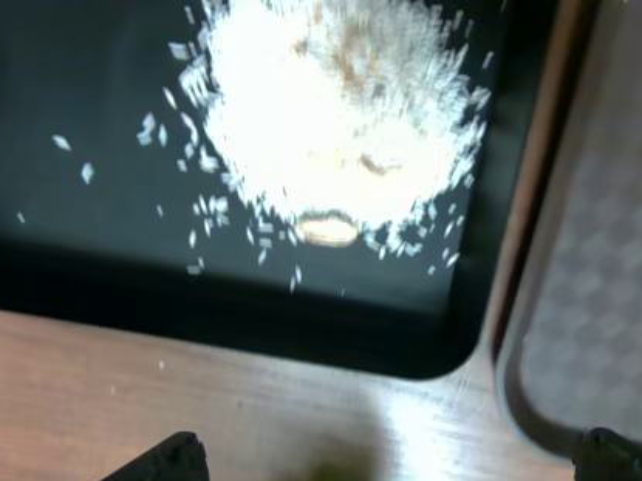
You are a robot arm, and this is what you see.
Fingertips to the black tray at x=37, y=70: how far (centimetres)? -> 23.0
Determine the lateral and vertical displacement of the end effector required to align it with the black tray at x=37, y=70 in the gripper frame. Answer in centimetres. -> left 15.1; up 5.9
